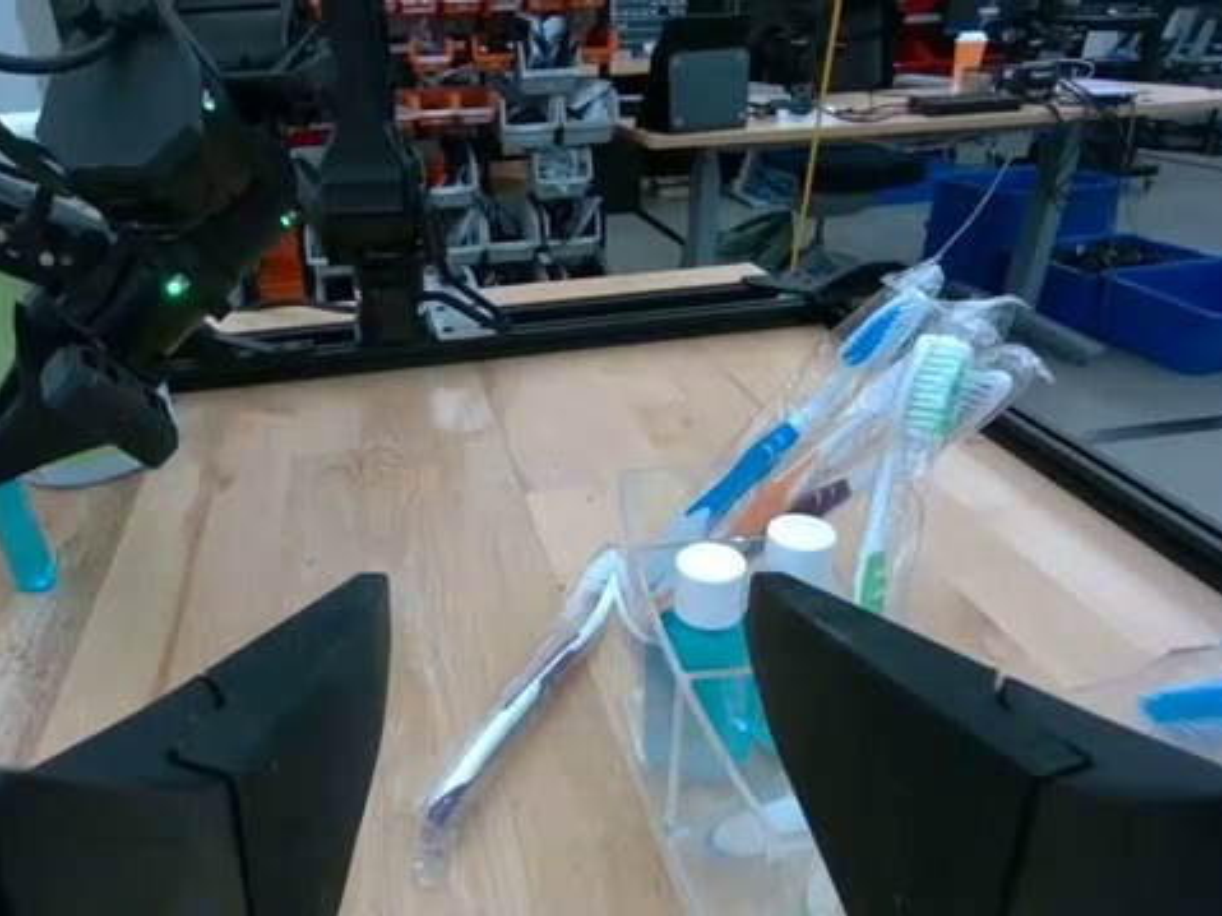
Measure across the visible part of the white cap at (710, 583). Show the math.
Physical size ≈ 2.7 cm
Edge pixels: (706, 629), (714, 545)
Apparent size = √((714 - 706)² + (629 - 545)²) = 84 px
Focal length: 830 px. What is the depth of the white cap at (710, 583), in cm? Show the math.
Distance = focal length · physical size / apparent size = 830 · 2.7 / 84 = 26.7 cm
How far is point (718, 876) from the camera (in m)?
0.27
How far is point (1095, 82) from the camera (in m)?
2.38
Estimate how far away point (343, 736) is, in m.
0.08
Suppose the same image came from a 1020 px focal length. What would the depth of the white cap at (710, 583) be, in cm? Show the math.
Distance = focal length · physical size / apparent size = 1020 · 2.7 / 84 = 32.8 cm
